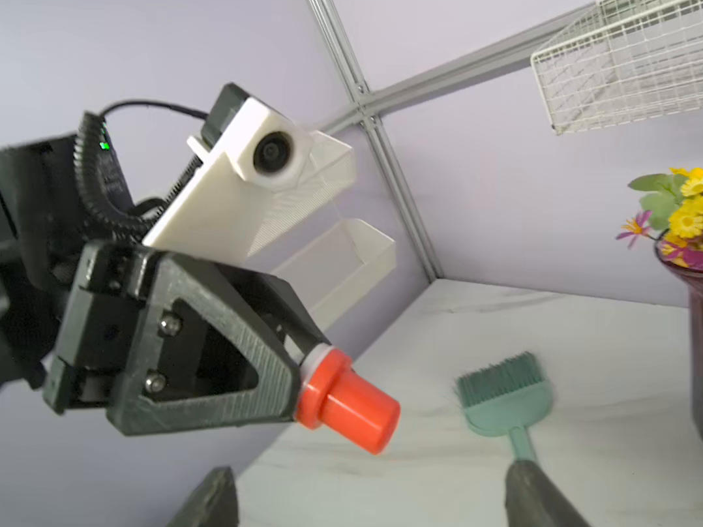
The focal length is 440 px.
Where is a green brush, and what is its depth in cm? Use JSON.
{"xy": [504, 391], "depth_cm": 60.9}
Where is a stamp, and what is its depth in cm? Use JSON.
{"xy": [354, 407], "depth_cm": 14.1}
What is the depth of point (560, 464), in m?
0.495
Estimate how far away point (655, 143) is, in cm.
54.9
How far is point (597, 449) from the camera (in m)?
0.489
